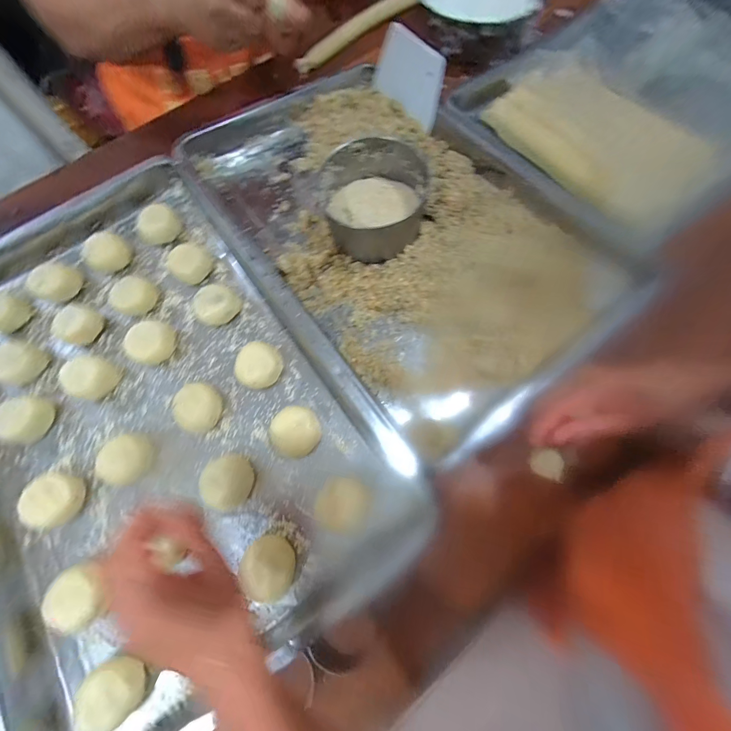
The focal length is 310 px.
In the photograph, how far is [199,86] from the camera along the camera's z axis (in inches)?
24.22

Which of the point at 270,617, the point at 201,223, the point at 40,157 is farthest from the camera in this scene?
the point at 40,157

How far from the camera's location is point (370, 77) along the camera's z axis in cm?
54.6

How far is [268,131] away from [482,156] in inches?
13.59

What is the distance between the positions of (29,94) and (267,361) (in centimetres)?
167.4

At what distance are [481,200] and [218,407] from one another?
432 mm

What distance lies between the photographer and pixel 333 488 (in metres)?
0.309

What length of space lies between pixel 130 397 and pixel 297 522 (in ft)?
0.822

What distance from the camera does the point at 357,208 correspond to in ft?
1.435

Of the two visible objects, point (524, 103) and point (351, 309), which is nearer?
point (351, 309)

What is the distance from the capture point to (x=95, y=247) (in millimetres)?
414

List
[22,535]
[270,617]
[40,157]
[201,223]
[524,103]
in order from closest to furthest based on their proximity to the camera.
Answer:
[270,617] < [22,535] < [201,223] < [524,103] < [40,157]

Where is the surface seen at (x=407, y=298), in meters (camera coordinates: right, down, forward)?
(0.054, -0.088, 0.407)

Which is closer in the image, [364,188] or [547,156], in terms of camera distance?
[364,188]

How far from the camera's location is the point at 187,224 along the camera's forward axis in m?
0.450

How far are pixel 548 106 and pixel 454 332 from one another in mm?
416

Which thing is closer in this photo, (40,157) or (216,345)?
(216,345)

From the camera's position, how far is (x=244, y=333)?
396mm

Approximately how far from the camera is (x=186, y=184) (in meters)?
0.454

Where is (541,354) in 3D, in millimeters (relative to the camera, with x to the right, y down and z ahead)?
(213, -13, 377)

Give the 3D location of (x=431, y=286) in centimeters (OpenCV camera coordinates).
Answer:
(8.3, -10.0, 39.4)

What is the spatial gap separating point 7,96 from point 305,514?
72.50 inches

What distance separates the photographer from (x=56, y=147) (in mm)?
1275
